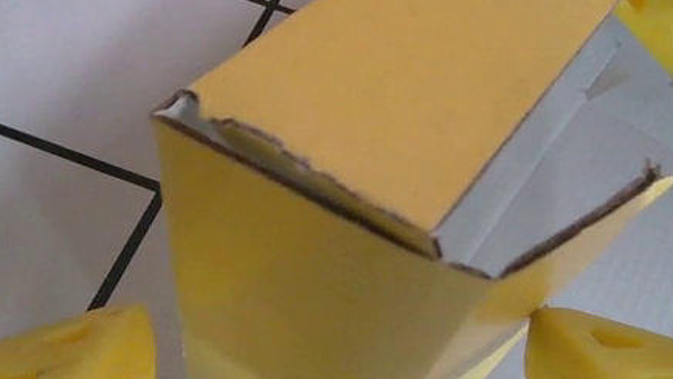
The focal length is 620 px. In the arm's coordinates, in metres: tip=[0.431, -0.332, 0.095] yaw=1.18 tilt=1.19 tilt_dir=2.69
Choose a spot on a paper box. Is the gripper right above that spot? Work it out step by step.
Paper box: pixel (338, 171)
Where the gripper would land: (339, 337)
Error right in the picture ≈ -0.008 m
Error up in the picture ≈ -0.003 m
Picture right, in the arm's axes = (cos(yaw), sin(yaw)) = (cos(1.18), sin(1.18)) = (0.381, 0.925)
Picture up, in the arm's axes = (-sin(yaw), cos(yaw)) = (-0.925, 0.381)
Move = error right · picture right + error up · picture up = -0.008 · (0.381, 0.925) + (-0.003) · (-0.925, 0.381) = (0.000, -0.009) m
New position = tip + move = (0.431, -0.332) + (0.000, -0.009) = (0.431, -0.341) m
Length of the move = √(0.000² + (-0.009)²) = 0.009 m
Lined up (within 0.02 m)? 0.009 < 0.02, so yes
